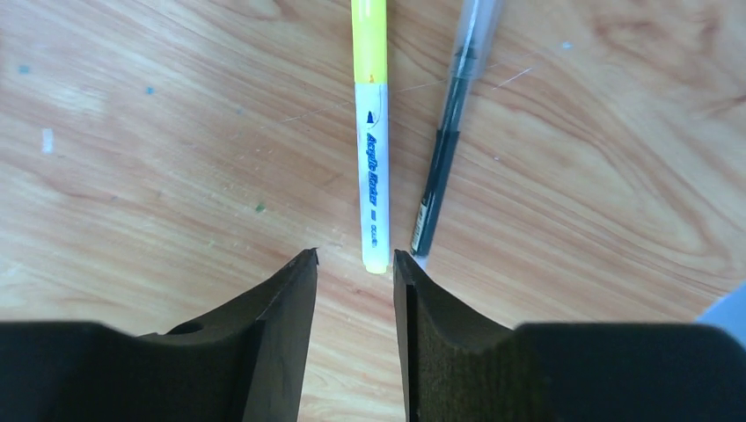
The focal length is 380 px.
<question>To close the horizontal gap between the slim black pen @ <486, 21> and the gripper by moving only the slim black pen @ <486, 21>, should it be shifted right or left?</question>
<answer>Left</answer>
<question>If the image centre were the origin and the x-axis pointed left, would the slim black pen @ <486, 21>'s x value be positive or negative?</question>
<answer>Negative</answer>
